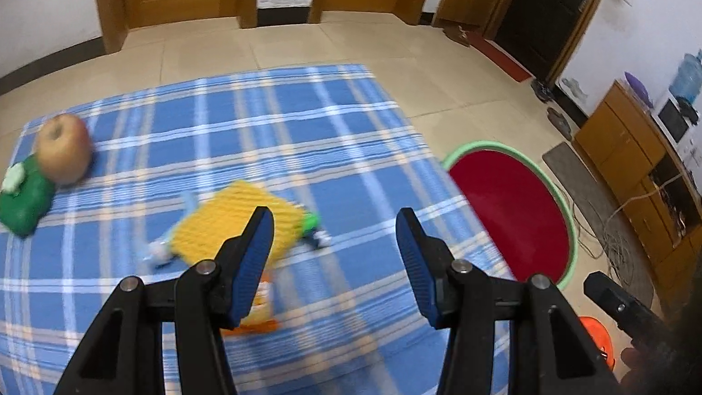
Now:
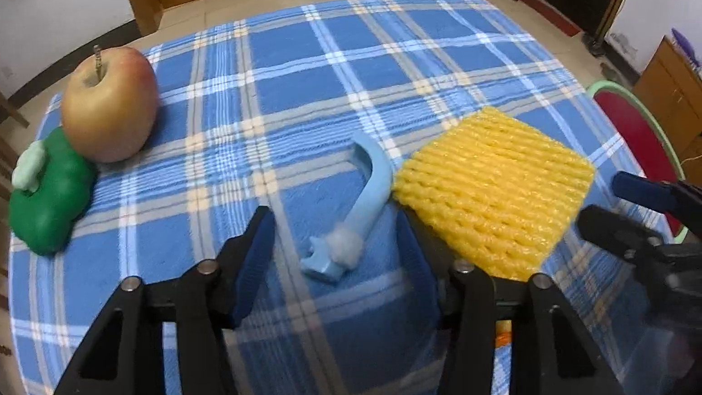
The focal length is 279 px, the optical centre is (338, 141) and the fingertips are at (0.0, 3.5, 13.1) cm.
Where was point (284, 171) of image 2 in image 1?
[150, 204]
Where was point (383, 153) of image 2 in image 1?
[196, 203]
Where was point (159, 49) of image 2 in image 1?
[100, 104]
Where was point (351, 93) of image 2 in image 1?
[199, 158]
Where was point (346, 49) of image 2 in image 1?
[211, 123]
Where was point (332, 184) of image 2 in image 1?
[171, 215]
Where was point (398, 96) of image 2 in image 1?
[229, 162]
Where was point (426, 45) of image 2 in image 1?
[273, 119]
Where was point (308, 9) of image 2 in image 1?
[200, 83]
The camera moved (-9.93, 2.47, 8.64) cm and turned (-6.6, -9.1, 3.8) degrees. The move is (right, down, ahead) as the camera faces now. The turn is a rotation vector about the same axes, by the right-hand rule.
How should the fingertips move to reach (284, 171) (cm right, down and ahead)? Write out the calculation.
Match in image 1: (150, 204)
Lens distortion: too large to triangulate
Depth ~ 13.9 cm
Right of the camera = (x - centre x) * depth / focal length = (284 - 338) * 13.9 / 279 = -2.7 cm
Down from the camera = (y - centre y) * depth / focal length = (171 - 141) * 13.9 / 279 = 1.5 cm
From the fingertips = (right, down, depth) - fingertips = (-2.7, 1.5, 13.9) - (0.0, 3.5, 13.1) = (-2.7, -2.0, 0.8) cm
Would the fingertips close on that exact spot? maybe
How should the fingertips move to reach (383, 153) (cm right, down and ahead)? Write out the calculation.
Match in image 1: (196, 203)
Lens distortion: too large to triangulate
Depth ~ 13.8 cm
Right of the camera = (x - centre x) * depth / focal length = (383 - 338) * 13.8 / 279 = 2.2 cm
Down from the camera = (y - centre y) * depth / focal length = (153 - 141) * 13.8 / 279 = 0.6 cm
From the fingertips = (right, down, depth) - fingertips = (2.2, 0.6, 13.8) - (0.0, 3.5, 13.1) = (2.2, -2.9, 0.7) cm
Would the fingertips close on that exact spot? no
